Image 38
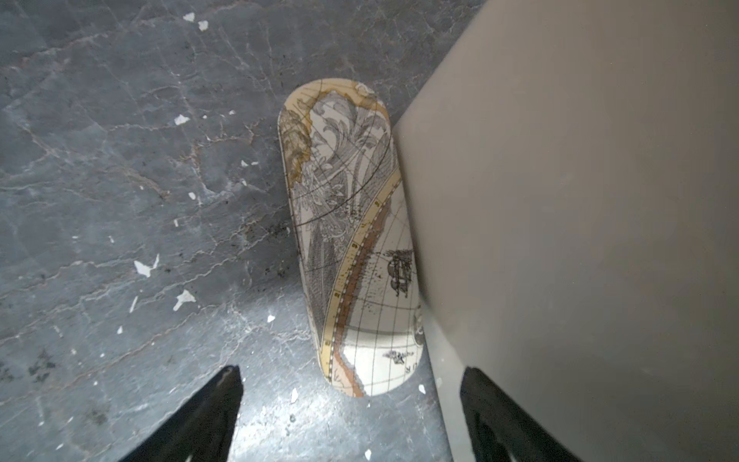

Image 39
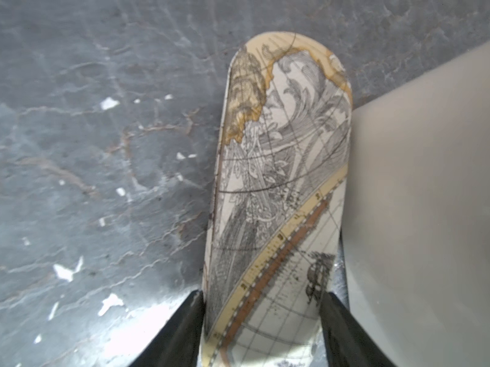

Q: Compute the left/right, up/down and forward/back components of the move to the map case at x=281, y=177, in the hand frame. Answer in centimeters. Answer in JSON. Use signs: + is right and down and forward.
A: {"right_cm": 0.6, "down_cm": -5.3, "forward_cm": 1.2}
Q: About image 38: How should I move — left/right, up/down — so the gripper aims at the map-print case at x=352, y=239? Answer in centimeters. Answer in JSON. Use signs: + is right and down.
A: {"right_cm": -0.3, "down_cm": -2.7}
